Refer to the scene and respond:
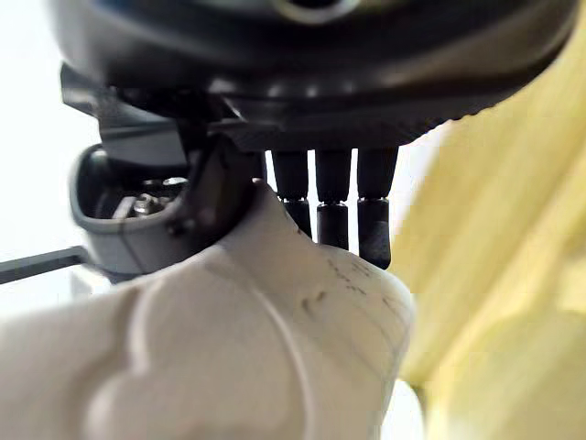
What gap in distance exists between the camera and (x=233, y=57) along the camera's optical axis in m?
0.04

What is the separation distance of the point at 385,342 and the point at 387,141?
52 mm

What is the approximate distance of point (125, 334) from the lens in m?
0.04

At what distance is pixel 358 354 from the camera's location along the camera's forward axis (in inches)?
2.46

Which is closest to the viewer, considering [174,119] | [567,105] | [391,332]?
[174,119]

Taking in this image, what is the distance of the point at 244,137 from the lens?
66 millimetres

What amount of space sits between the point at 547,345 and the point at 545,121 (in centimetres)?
10.7

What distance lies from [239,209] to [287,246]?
0.01m

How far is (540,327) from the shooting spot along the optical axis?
0.450ft

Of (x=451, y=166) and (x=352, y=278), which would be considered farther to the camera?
(x=451, y=166)

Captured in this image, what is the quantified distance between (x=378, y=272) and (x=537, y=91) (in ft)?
0.40

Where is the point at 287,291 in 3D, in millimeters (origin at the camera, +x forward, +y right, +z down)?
(63, -2, 15)

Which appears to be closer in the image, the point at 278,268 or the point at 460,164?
the point at 278,268

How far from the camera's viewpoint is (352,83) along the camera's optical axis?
1.88 inches

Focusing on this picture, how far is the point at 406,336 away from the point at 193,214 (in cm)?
7.0

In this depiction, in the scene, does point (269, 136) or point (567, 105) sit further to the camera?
point (567, 105)

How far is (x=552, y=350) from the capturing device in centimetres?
12.6

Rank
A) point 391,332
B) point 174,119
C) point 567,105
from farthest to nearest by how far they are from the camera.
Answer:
point 567,105 → point 391,332 → point 174,119

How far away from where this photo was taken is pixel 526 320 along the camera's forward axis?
143 mm

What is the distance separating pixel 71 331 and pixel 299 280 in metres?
0.04

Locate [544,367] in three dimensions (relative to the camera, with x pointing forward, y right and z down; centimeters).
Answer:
(12.6, 11.5, 6.7)

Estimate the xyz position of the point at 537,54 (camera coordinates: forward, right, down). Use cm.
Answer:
(4.6, 4.1, -2.9)

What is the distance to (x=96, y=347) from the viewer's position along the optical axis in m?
0.04
